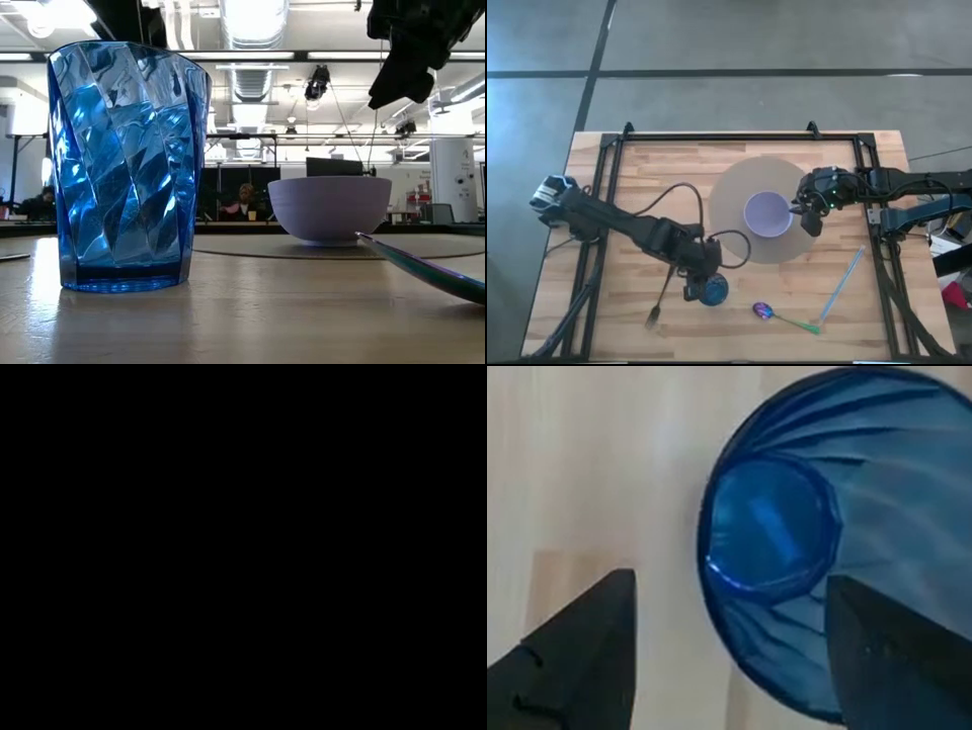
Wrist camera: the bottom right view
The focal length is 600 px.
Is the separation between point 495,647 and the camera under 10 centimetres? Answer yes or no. no
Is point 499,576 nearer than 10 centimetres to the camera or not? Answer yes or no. no
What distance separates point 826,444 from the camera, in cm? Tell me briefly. The photo places point 826,444 at a depth of 16.7 centimetres.
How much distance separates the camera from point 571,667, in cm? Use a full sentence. Seen from the camera, point 571,667 lies at a depth of 7.0 centimetres.
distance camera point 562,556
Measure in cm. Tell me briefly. The distance from the camera to point 562,556 is 24.4 centimetres.
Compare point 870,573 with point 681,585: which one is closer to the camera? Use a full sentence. Checking point 870,573 against point 681,585, the one with less depth is point 870,573.
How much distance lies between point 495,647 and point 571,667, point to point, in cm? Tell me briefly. The estimated distance from point 571,667 to point 495,647 is 19.0 centimetres.
